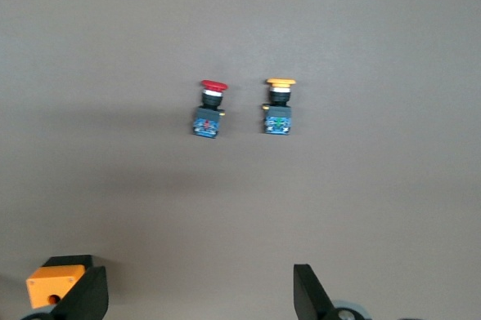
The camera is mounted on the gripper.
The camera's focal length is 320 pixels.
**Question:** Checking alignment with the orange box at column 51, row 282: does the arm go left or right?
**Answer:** left

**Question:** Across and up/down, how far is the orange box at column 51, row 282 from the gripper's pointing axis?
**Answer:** left by 23.7 cm and down by 16.2 cm

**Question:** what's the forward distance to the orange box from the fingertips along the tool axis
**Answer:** approximately 28.3 cm

